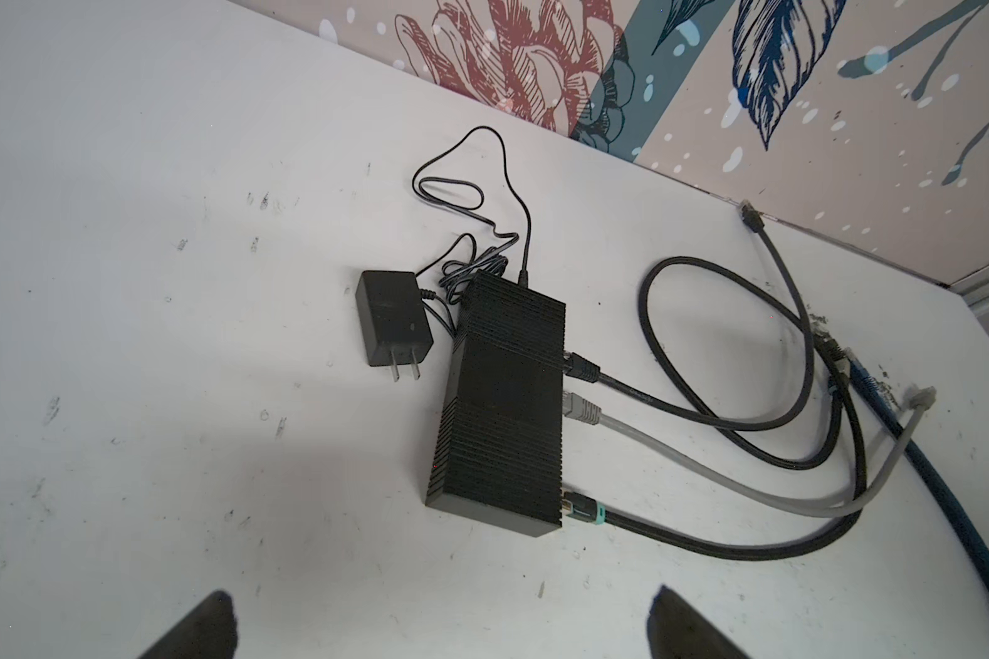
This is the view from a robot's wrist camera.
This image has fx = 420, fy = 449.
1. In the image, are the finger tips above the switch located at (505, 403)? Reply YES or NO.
NO
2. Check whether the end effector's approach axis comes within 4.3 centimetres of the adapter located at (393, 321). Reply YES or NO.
YES
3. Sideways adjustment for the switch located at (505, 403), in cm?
right: 3.9 centimetres
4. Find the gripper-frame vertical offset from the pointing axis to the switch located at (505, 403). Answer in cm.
down: 3.5 centimetres
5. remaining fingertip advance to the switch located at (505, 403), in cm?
14.1 centimetres
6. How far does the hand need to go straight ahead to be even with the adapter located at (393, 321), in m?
0.165 metres
